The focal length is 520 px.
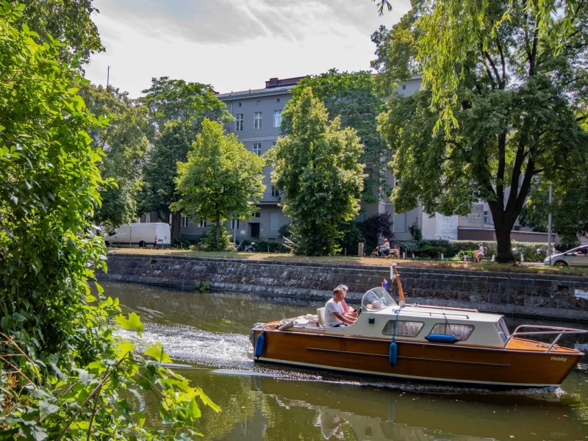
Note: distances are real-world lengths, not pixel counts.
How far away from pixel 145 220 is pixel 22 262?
56.6 m

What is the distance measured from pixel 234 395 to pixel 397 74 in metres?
21.1

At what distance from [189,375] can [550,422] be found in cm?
721

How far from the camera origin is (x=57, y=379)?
327cm

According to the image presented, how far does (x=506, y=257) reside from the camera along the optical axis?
25082 millimetres

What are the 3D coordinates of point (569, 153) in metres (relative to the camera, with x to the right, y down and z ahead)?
(11.61, -2.84, 21.72)

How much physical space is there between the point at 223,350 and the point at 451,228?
36.5 meters

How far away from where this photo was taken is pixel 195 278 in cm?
2991

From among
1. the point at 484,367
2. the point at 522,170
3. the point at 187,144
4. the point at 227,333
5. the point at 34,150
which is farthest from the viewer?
the point at 187,144

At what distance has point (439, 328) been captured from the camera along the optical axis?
37.0ft

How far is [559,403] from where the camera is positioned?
10.2 metres

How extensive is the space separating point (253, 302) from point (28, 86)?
20535 mm

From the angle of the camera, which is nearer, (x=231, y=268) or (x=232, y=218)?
(x=231, y=268)

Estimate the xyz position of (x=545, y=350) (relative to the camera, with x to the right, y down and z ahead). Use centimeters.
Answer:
(517, 268, 1057)

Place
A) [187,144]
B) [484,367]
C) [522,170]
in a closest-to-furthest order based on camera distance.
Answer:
[484,367]
[522,170]
[187,144]

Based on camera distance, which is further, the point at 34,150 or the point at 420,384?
the point at 420,384

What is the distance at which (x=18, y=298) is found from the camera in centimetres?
381

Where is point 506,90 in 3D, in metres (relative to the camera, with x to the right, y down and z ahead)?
(9.22, -5.67, 22.40)

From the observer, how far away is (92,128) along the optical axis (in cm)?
449

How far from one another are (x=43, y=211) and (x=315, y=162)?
89.5 feet

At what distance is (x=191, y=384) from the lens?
1074 cm

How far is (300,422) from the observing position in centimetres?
875

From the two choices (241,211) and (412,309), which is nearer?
(412,309)
